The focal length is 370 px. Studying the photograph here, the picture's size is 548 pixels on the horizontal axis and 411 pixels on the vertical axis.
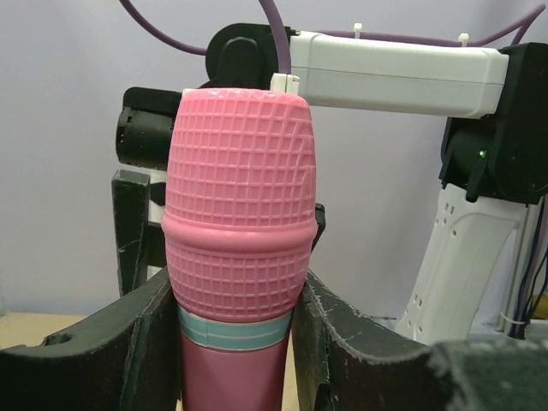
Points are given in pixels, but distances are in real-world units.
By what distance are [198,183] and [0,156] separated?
0.78 metres

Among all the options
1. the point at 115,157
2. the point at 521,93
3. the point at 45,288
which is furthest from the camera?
the point at 45,288

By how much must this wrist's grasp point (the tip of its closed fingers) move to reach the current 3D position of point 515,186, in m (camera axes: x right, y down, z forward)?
(0.226, -0.042, 0.181)

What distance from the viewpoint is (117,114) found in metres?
0.65

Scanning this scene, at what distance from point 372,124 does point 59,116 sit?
561mm

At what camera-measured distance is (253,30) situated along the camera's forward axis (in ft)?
0.94

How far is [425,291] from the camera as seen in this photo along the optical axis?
1.334ft

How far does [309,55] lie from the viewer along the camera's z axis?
301mm

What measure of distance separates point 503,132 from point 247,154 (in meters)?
0.30

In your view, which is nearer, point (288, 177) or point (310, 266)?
point (288, 177)

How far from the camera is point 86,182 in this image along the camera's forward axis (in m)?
0.69

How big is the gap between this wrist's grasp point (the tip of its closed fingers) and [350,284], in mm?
610

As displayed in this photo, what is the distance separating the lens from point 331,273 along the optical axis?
71.6 cm

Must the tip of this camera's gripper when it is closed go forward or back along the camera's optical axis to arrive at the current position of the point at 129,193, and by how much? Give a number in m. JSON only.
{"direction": "forward", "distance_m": 0.068}

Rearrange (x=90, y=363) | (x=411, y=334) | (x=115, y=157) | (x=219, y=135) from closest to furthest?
(x=90, y=363), (x=219, y=135), (x=411, y=334), (x=115, y=157)

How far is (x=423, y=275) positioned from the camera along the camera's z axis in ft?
1.37

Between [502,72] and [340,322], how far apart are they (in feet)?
1.05

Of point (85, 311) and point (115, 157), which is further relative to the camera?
point (85, 311)

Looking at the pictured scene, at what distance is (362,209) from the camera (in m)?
0.68

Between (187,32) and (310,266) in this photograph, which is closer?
(187,32)

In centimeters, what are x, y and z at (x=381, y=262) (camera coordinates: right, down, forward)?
(20.3, 10.8, 70.4)

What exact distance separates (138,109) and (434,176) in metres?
0.53

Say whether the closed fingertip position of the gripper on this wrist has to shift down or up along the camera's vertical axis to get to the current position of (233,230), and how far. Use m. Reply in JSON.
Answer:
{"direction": "up", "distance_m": 0.019}

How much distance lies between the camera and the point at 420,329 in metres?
0.41

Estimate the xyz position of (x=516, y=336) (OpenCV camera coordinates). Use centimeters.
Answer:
(44.1, 23.9, 67.8)

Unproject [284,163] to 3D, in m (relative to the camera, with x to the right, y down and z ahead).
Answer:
(0.003, -0.011, 0.098)

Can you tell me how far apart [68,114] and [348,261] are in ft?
1.93
